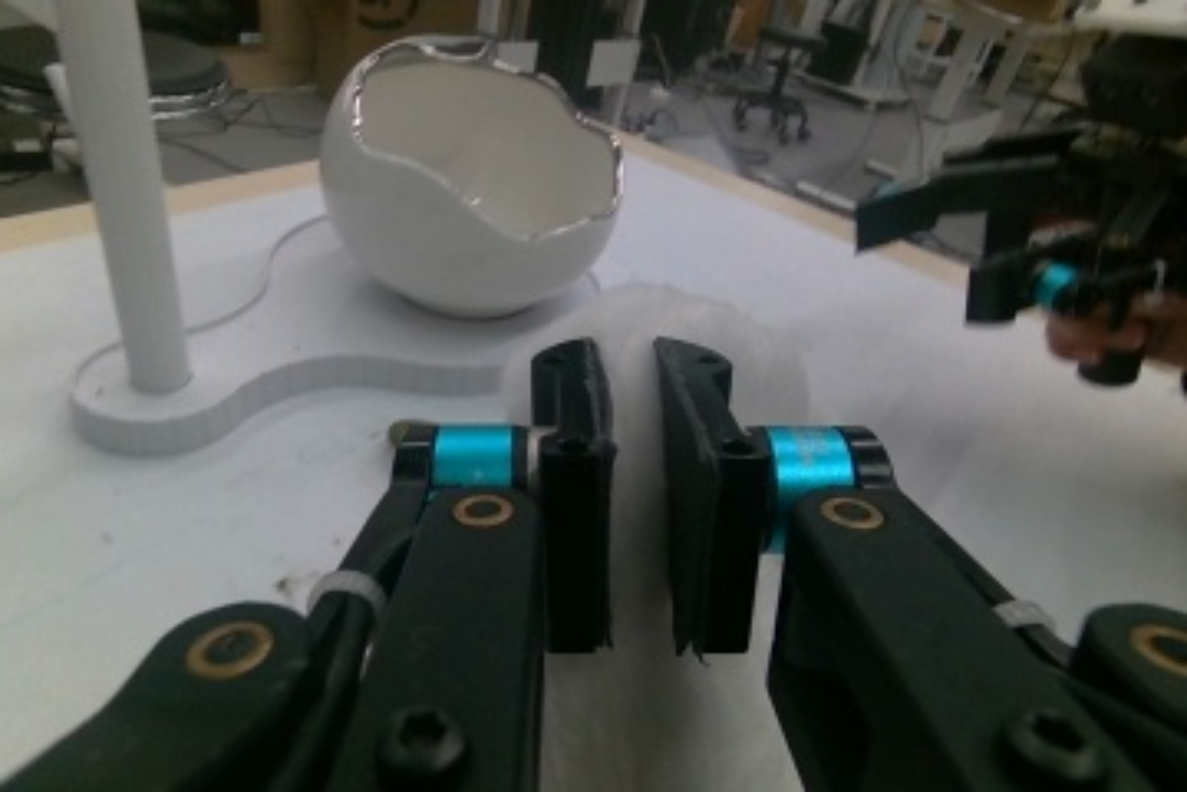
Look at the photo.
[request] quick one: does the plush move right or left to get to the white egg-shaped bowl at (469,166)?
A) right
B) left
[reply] B
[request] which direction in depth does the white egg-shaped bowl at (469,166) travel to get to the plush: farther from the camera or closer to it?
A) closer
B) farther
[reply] A
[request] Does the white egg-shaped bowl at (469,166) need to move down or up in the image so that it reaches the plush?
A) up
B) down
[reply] B
